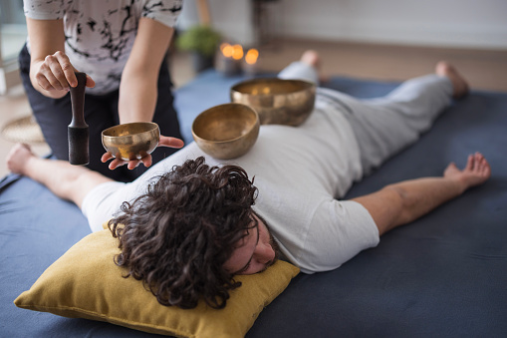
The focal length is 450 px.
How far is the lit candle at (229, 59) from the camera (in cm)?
315.0
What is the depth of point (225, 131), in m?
1.452
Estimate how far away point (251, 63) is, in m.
3.104
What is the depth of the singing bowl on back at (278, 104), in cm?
158.2
